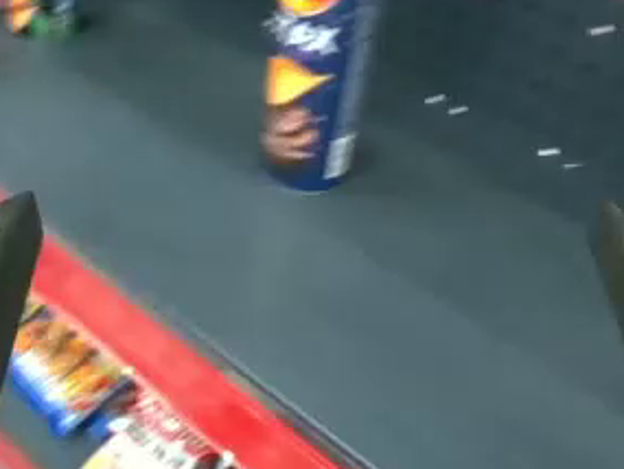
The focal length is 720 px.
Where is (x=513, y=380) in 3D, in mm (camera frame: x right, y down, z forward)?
(117, 85, 427)

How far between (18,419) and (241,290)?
19.76 inches

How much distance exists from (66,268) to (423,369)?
22.7 centimetres

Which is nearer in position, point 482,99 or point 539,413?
point 539,413

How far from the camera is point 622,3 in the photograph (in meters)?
0.487

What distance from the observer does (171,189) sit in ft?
1.684

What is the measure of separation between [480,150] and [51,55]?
37.9 cm

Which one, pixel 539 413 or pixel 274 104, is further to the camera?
pixel 274 104

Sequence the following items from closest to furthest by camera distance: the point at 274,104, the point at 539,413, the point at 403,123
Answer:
the point at 539,413, the point at 274,104, the point at 403,123

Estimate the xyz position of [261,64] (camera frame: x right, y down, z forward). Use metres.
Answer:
(-0.046, -0.156, 0.671)

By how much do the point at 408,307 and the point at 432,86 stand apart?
0.215 metres

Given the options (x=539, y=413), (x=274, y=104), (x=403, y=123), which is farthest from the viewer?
(x=403, y=123)

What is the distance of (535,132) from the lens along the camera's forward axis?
554 millimetres

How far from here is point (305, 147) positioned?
19.65 inches

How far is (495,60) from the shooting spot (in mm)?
552

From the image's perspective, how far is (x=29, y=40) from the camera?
64.9cm

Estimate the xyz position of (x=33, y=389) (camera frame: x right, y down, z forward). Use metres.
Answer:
(-0.323, 0.181, 0.820)

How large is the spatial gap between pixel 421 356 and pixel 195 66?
35.7 centimetres

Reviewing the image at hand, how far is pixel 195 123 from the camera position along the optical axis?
580 millimetres

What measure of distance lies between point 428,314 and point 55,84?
36.6cm

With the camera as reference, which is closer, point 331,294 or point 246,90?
point 331,294

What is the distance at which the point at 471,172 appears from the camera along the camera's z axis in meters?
0.576

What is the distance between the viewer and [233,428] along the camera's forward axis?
15.40 inches
